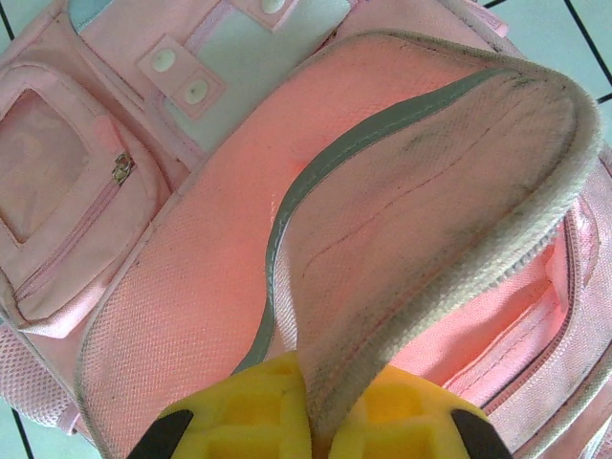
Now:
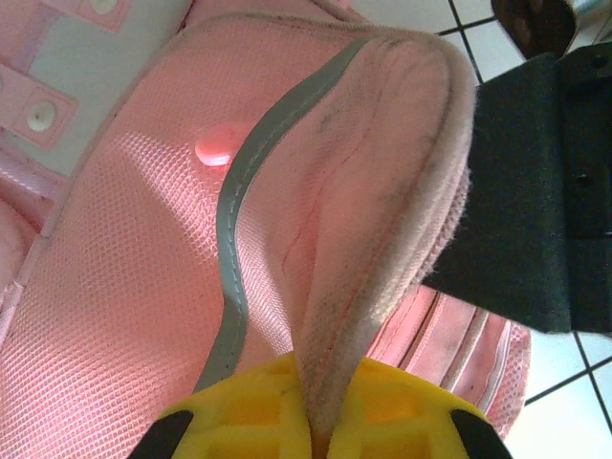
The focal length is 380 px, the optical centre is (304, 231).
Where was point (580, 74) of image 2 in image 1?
moved
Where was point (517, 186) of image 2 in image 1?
moved
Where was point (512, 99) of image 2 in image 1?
moved
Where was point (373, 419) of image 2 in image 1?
on the gripper
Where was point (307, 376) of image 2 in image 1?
on the gripper
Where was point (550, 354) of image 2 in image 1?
out of view
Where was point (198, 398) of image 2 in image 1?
on the gripper
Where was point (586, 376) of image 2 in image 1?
out of view
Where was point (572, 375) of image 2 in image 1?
out of view
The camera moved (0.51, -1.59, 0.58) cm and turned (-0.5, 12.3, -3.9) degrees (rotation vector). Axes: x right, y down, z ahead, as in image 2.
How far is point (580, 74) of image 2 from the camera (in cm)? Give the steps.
In image 1: it moved, so can't triangulate
Depth ≈ 8.2 cm
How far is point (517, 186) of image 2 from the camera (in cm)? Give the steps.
In image 1: it moved, so can't triangulate
Depth ≈ 8.0 cm
